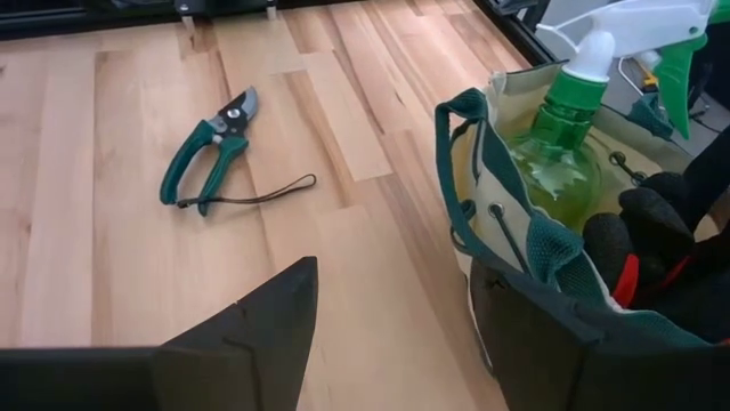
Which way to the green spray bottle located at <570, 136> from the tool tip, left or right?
right
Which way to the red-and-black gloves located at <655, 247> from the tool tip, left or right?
right
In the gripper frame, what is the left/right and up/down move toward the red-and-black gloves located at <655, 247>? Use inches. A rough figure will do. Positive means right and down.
(5, 1)
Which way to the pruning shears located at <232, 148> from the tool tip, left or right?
left
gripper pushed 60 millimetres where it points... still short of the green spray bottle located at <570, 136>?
Yes.
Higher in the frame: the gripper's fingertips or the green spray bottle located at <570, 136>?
The green spray bottle located at <570, 136>.
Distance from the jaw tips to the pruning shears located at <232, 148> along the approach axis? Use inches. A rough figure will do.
10
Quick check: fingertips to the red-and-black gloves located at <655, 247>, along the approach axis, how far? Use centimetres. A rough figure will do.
6
